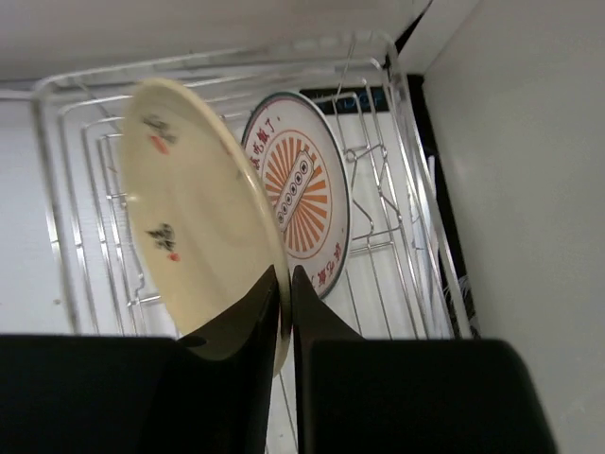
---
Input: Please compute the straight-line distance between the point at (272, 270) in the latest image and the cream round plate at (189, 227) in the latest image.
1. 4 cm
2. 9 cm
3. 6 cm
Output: 2
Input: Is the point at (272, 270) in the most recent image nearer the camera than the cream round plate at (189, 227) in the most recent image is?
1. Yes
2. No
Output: 1
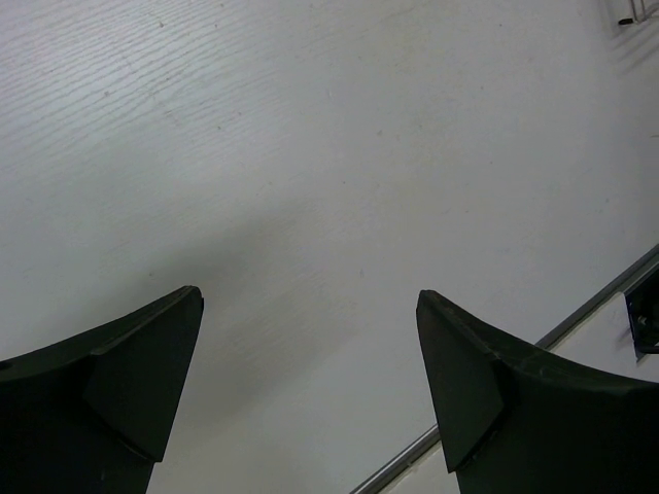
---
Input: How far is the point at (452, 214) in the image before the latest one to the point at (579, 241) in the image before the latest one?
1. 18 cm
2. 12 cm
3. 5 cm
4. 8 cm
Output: 1
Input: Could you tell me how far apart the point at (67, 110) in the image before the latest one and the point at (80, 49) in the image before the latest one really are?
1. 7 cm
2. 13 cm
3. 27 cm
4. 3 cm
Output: 1
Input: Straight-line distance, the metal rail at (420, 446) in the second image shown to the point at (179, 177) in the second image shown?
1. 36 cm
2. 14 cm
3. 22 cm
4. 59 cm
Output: 1
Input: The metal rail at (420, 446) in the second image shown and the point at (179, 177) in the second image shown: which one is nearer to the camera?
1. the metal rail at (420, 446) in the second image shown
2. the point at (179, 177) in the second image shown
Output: 2
